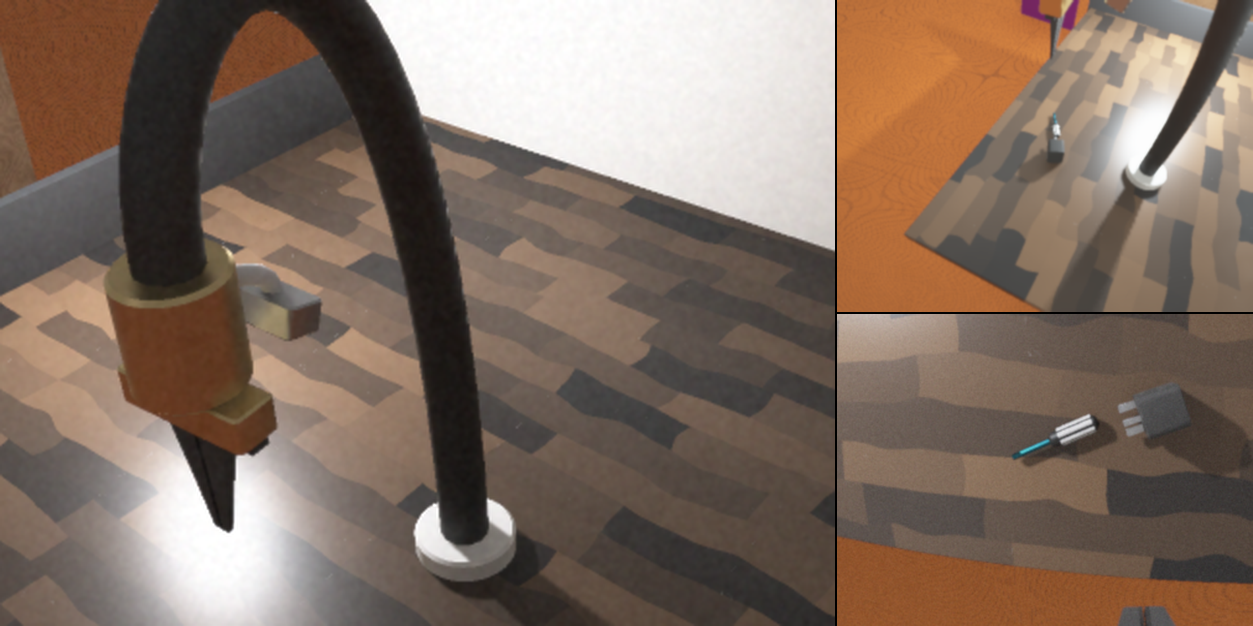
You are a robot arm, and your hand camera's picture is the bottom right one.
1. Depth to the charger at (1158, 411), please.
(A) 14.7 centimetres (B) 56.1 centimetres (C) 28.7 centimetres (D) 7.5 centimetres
C
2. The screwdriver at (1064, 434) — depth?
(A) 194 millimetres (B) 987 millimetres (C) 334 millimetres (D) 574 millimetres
C
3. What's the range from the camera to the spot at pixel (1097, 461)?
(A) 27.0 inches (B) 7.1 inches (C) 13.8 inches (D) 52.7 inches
C
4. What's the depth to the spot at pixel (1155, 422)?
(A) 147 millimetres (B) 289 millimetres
B
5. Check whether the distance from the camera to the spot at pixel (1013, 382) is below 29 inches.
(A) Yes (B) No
A
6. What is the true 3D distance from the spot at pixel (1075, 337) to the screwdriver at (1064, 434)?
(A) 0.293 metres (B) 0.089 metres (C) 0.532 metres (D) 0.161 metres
B
